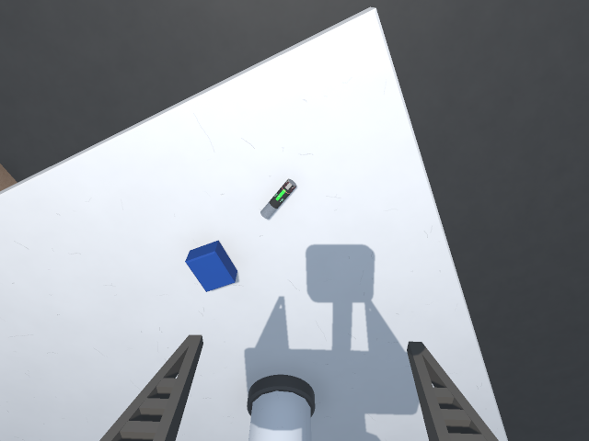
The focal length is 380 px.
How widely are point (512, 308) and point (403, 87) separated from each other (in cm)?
84.1

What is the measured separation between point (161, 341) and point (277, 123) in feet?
1.005

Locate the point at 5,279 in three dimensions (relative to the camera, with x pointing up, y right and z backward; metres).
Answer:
(-0.065, -0.315, -0.418)

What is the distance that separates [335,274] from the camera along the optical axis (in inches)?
16.18

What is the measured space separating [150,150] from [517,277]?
1217 millimetres

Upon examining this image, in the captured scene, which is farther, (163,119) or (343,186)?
(343,186)

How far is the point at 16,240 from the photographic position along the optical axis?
1.283 ft

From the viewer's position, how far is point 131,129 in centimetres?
33.6

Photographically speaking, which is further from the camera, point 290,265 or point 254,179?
point 290,265

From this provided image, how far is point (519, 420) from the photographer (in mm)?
1578

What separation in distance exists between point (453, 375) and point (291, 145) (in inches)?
14.68

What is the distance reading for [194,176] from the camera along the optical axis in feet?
1.161

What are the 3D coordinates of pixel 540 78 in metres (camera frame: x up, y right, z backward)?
(0.334, 0.578, -0.896)

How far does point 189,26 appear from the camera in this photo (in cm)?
84.5

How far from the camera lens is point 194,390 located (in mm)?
512

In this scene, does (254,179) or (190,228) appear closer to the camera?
(254,179)

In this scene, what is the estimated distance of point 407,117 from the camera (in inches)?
12.78
